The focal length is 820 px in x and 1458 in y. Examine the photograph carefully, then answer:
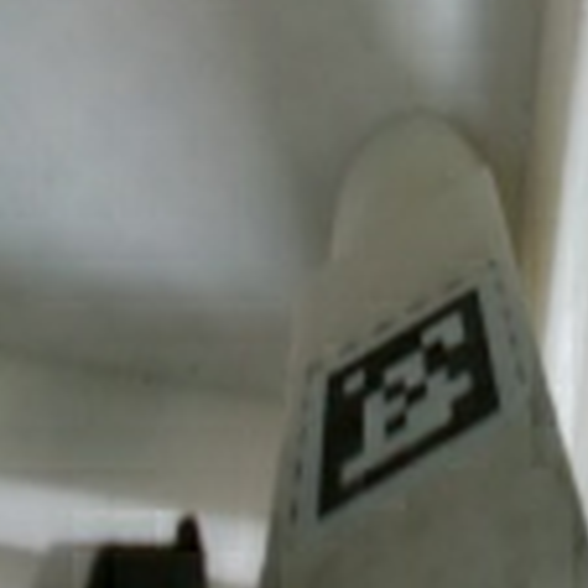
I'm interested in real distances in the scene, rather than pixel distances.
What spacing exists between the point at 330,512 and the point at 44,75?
0.286 ft

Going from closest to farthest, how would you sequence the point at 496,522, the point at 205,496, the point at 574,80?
the point at 496,522, the point at 574,80, the point at 205,496

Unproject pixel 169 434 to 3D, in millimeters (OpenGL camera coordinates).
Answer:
(-21, -13, -149)

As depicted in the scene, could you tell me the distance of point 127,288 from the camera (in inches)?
6.16

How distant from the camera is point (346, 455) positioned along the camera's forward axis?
90 mm

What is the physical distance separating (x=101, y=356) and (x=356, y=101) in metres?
0.054

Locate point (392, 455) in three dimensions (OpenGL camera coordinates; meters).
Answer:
(0.010, -0.009, -0.085)

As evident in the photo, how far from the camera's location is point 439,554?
7.2cm

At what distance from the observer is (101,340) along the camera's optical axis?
159 millimetres

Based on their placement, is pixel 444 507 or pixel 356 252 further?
pixel 356 252

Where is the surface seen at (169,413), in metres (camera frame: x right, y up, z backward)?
(-0.022, -0.012, -0.153)

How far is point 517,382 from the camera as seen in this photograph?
0.273 feet

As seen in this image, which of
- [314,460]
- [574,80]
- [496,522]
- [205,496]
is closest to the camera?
[496,522]

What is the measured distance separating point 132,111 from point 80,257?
18 millimetres

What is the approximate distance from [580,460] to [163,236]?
7.7cm

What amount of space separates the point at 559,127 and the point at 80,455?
0.083 meters

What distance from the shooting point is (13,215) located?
0.155 metres

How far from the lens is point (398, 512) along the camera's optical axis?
7.9 cm

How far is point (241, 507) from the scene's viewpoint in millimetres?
138

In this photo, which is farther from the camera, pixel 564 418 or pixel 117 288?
pixel 117 288

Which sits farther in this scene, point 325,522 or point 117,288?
point 117,288

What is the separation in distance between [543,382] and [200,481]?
0.073m

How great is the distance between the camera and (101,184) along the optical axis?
153 millimetres
